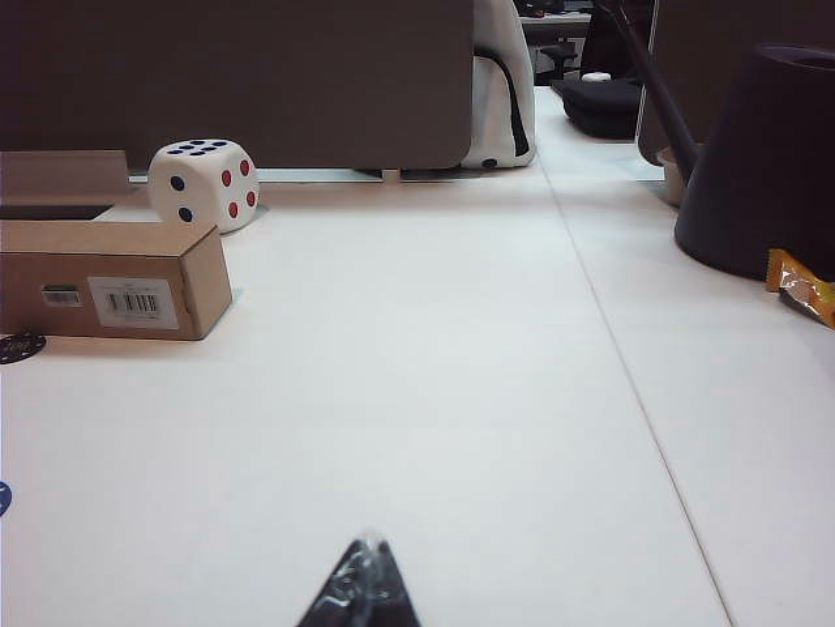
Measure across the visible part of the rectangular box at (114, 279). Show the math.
Actual span ~ 8.8 cm
Edges: (113, 336), (116, 222)
Span in the image = sqrt((116 - 113)**2 + (336 - 222)**2) = 114 px
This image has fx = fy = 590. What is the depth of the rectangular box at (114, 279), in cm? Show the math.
Distance from the camera = focal length * actual span / span in the image = 590 * 8.8 / 114 = 45.5 cm
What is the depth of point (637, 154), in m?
0.856
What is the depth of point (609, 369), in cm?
39.6
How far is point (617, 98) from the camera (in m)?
0.918
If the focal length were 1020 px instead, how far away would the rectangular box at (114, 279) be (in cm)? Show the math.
Distance from the camera = focal length * actual span / span in the image = 1020 * 8.8 / 114 = 78.7 cm
